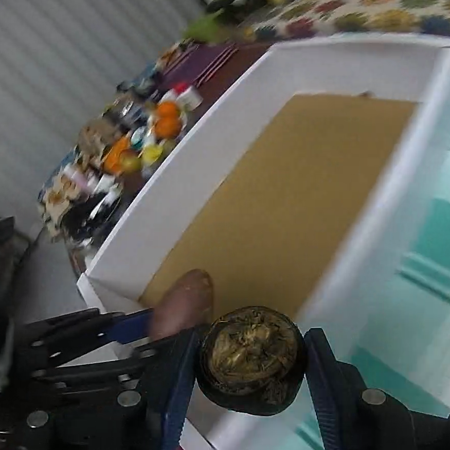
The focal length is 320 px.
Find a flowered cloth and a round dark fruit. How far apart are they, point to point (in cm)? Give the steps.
Flowered cloth: pixel (398, 7), depth ≈ 66.1 cm
Round dark fruit: pixel (252, 360), depth ≈ 10.5 cm
Gap in the image plane ≈ 91.5 cm
Depth gap = 66.1 − 10.5 = 55.6 cm
Straight-line distance = √(gap in the image plane² + depth gap²) = √(91.5² + 55.6²) = 107.1 cm
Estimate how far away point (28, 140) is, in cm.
222.5
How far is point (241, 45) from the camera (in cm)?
102.7
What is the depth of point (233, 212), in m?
0.43
